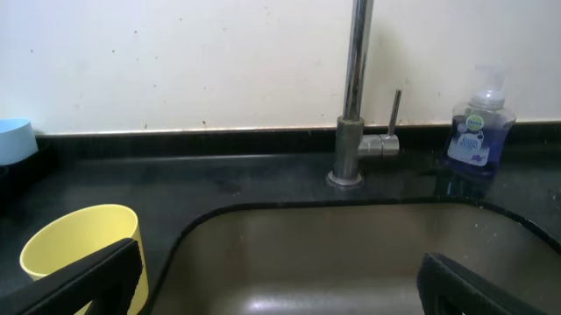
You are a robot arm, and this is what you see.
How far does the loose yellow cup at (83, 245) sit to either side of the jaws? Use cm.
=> To line the gripper up with the loose yellow cup at (83, 245), it needs to move 17.3 cm to the left.
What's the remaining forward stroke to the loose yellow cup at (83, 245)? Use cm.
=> Moving straight along its axis, the tool tip reaches the level of the loose yellow cup at (83, 245) after 11.1 cm.
